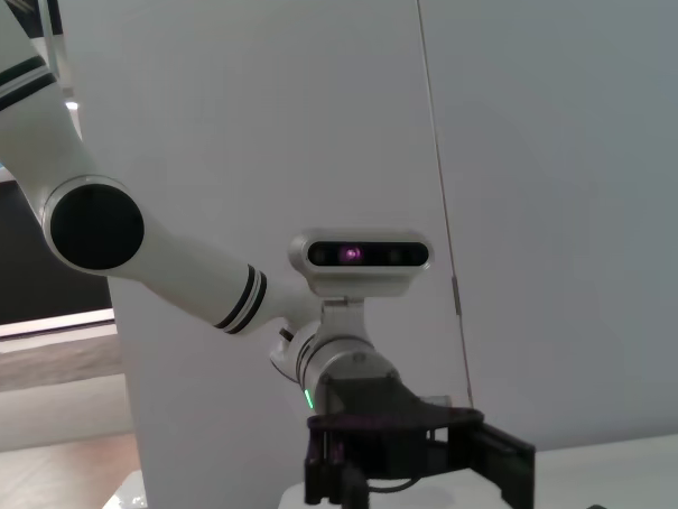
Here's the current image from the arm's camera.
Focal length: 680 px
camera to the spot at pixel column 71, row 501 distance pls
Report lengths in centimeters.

about 310.3 cm

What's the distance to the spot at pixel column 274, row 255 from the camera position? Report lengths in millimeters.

about 780 mm

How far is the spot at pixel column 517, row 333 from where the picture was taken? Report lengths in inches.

about 30.3 in

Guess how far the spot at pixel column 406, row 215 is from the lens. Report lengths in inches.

about 30.2 in

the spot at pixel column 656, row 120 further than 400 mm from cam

yes

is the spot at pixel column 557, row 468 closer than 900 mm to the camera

yes

